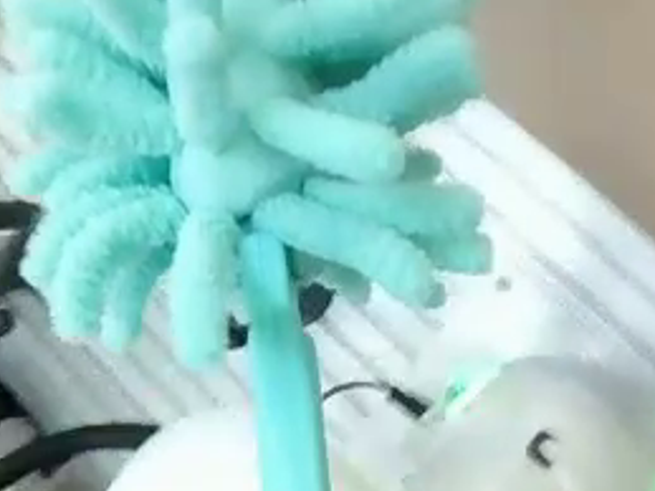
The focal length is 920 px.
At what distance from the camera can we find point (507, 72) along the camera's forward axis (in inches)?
18.79

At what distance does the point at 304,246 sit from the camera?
12.2 centimetres

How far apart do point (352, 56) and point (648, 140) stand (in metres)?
0.348

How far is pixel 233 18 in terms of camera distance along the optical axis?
11.7cm

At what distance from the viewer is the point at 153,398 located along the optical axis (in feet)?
2.336

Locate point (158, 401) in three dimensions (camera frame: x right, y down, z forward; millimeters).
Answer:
(-133, 122, 708)

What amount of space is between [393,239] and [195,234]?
2.6 centimetres

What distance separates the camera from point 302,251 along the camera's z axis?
0.404ft

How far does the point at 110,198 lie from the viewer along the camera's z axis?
0.415 feet

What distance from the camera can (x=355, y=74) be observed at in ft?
0.412

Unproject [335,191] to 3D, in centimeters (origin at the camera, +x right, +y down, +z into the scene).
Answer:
(0.1, -0.7, 12.3)

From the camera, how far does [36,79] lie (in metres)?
0.125

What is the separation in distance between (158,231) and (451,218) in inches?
1.57

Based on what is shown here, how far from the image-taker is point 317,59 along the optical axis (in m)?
0.123

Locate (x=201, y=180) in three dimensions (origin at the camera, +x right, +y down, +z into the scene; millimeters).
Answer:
(-17, -9, 120)
